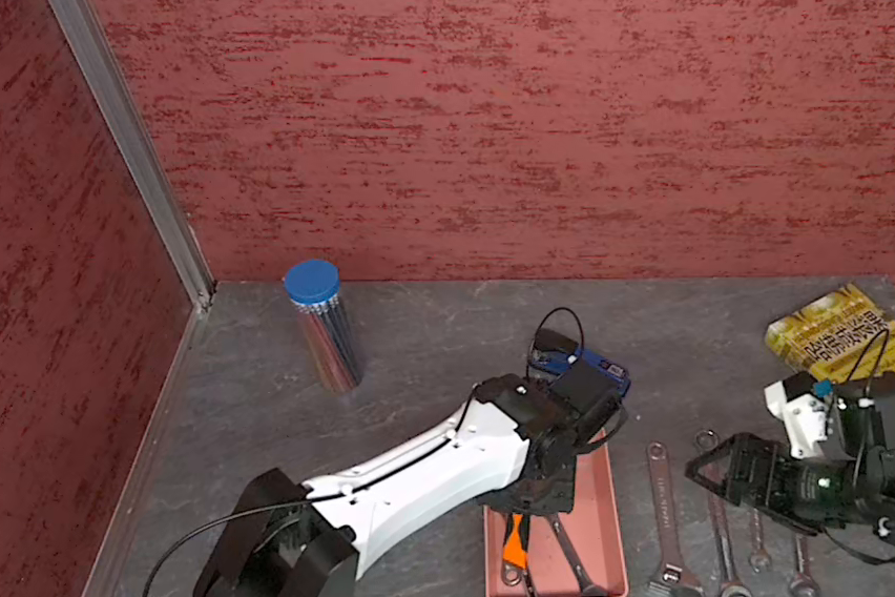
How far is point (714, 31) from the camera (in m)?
0.932
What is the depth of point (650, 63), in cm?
96.3
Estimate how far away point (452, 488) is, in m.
0.568
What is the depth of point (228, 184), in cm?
112.2
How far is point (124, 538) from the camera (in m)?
0.998
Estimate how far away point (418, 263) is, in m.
1.247
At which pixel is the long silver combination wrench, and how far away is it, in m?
(673, 569), 0.927 m
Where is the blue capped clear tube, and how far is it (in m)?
(312, 286), 0.954 m
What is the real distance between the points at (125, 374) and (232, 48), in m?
0.464
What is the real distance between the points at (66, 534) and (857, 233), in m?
1.180
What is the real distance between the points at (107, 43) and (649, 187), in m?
0.738
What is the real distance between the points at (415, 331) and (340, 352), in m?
0.166
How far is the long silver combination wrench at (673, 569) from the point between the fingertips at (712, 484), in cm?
18.1
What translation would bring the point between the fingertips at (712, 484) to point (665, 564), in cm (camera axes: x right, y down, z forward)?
-2.6, 12.1, 13.2
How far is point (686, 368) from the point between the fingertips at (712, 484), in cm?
36.8
